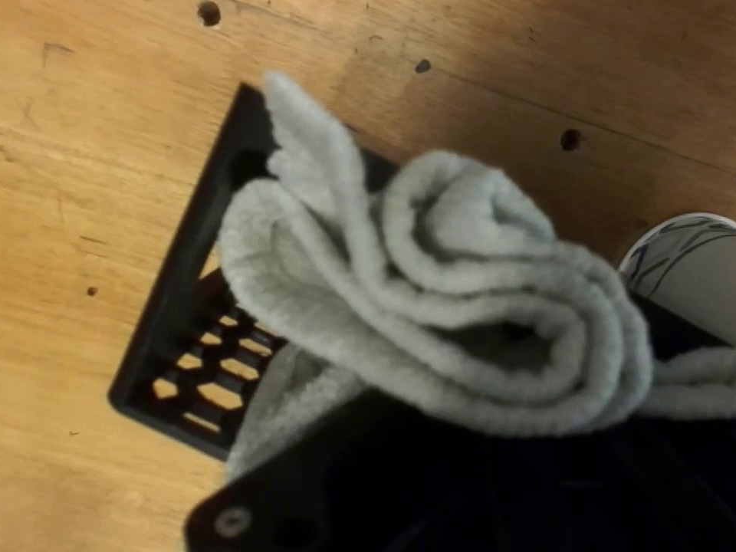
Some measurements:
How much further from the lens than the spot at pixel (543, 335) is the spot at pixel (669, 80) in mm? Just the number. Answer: 132
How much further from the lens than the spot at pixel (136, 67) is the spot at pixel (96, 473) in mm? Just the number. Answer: 47
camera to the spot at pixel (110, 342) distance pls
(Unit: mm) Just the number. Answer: 271
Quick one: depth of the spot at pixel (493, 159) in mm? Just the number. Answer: 237
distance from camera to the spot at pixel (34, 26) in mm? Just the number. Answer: 241
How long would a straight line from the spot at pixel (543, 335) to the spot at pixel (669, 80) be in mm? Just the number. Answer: 185
